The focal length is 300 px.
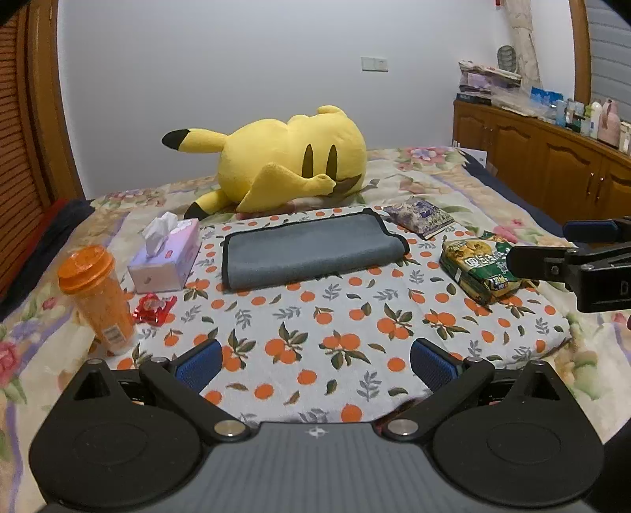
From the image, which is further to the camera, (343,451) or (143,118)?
(143,118)

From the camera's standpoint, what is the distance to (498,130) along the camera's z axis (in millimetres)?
1319

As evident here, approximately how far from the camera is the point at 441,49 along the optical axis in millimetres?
1397

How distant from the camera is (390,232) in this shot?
0.538 meters

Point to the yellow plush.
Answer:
(292, 158)

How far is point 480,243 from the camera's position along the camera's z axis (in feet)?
1.454

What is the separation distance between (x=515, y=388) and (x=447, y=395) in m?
0.023

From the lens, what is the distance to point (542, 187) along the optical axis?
1.107 metres

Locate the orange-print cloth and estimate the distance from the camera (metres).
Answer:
(316, 339), 0.350 metres

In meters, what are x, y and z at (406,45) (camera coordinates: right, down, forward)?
(0.551, -1.436, 1.378)

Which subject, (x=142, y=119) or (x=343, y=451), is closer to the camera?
(x=343, y=451)

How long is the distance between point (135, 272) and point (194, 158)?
1.433 m

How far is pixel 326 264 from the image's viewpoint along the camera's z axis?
45.1 cm

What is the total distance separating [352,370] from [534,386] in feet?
0.807

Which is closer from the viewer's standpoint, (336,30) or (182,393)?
(182,393)

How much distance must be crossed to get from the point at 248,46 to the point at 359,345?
66.99 inches

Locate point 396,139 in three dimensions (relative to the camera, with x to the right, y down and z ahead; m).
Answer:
(0.512, -0.887, 1.753)

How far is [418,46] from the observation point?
1.383m

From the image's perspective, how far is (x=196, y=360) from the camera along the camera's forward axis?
113 millimetres
